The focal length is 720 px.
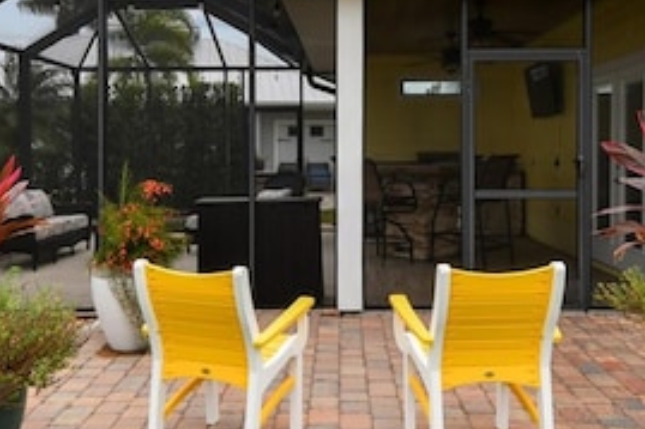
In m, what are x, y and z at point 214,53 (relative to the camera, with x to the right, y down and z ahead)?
(-0.98, -1.48, 6.47)

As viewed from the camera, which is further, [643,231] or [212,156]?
[212,156]

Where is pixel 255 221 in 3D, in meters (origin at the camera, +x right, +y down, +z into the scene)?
(-0.55, 0.04, 5.88)

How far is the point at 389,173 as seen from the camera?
6.18m

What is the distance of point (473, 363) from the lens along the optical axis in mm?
3067

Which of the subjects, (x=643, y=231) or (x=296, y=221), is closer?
(x=643, y=231)

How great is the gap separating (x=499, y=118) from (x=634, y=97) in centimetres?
204

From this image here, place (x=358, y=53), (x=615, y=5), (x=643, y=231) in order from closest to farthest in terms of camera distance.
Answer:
(x=643, y=231)
(x=358, y=53)
(x=615, y=5)

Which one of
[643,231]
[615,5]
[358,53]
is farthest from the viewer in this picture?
[615,5]

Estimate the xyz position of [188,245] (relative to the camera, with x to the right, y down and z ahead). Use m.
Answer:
(-1.05, 0.22, 5.64)

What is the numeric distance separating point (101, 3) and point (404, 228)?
315 centimetres

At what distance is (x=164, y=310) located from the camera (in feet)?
10.2

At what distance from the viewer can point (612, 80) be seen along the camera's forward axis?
727 centimetres

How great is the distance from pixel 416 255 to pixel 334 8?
91.8 inches

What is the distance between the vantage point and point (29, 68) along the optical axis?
19.2 ft

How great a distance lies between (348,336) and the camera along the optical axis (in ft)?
17.2

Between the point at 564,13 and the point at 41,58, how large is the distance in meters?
4.31

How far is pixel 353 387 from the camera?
4.22m

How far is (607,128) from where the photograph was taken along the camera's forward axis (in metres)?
7.55

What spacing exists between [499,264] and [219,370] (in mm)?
3550

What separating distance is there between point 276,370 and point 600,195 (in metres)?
4.57

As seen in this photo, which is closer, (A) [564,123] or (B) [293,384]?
(B) [293,384]

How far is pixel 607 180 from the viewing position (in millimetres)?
6610
